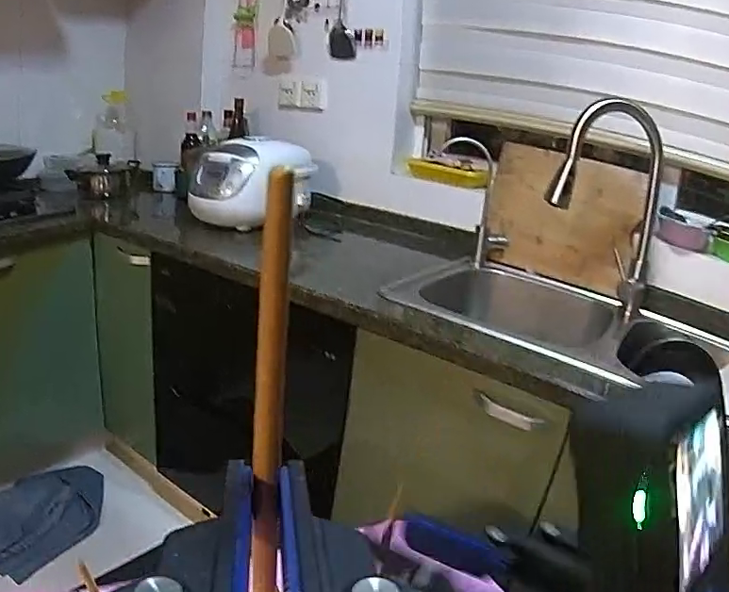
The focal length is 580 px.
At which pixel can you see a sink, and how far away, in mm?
[512,293], 1151 mm

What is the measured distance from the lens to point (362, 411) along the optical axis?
3.407 ft

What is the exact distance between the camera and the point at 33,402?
1.44 metres

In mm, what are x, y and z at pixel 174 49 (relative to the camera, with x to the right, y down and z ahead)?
(-618, -863, 1797)

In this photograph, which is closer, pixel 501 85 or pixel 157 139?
pixel 501 85

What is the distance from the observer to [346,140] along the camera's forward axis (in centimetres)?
161.4

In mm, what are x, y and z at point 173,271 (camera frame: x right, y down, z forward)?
(-438, -59, 1287)

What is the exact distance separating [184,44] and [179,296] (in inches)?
39.31

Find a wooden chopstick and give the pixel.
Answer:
(272, 323)

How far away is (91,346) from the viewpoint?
156.3 centimetres

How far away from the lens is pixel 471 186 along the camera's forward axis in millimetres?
1443

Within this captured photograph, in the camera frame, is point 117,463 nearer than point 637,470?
No

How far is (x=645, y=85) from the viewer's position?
1.19 m

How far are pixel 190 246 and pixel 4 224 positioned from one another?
0.55 metres

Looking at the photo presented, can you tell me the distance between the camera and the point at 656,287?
1210mm

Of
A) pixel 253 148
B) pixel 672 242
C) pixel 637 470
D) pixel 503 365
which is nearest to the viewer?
pixel 637 470

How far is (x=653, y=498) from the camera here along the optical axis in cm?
12.5

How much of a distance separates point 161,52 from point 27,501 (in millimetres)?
1560

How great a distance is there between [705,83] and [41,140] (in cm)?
201.3
